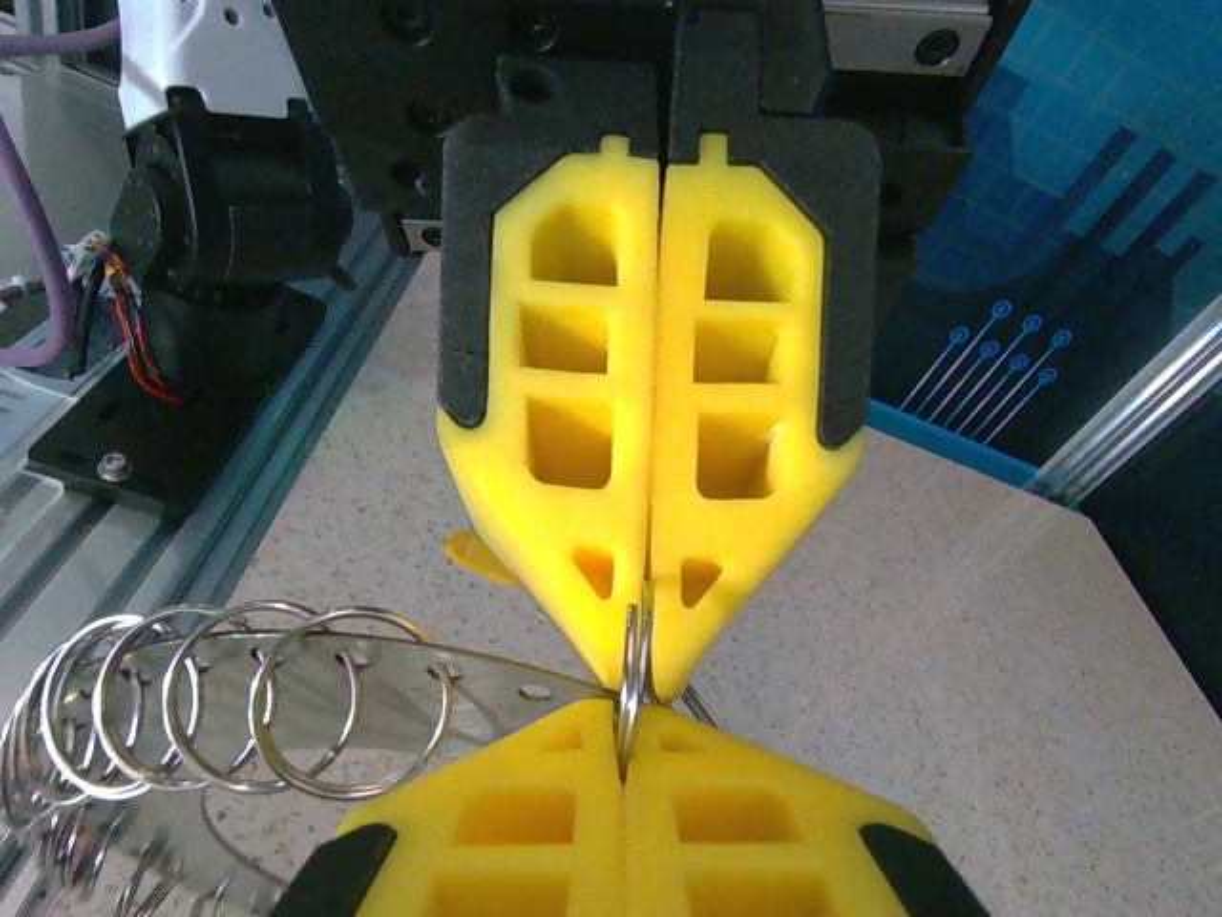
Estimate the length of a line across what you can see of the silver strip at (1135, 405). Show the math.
Real size ≈ 5.6 cm
Opposite edges: (1120, 389), (1161, 432)
Size in the image = √((1161 - 1120)² + (432 - 389)²) = 59 px
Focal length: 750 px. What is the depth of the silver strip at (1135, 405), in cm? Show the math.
Distance from the camera = focal length · real size / size in the image = 750 · 5.6 / 59 = 71.2 cm
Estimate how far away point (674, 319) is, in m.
0.088
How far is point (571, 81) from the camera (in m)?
0.095
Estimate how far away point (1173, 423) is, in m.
0.735
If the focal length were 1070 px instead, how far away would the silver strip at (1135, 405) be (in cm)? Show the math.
Distance from the camera = focal length · real size / size in the image = 1070 · 5.6 / 59 = 101.6 cm
